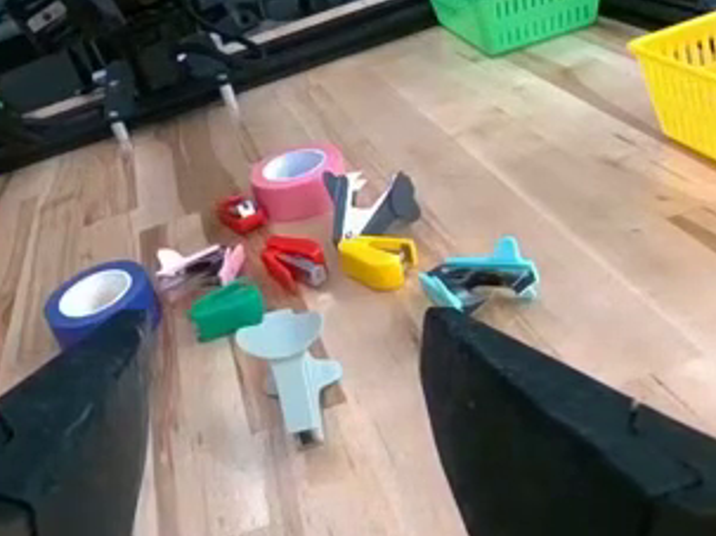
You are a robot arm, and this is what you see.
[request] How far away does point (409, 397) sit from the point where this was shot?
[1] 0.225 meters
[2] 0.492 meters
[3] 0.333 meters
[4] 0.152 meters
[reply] 3
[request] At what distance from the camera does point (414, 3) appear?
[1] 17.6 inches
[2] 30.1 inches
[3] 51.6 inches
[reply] 2
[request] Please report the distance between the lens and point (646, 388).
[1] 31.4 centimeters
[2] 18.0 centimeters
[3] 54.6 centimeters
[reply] 1
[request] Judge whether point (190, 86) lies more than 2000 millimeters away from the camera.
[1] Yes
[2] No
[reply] 2
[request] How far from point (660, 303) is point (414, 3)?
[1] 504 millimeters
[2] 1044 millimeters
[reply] 1
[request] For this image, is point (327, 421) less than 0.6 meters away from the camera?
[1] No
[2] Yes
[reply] 2
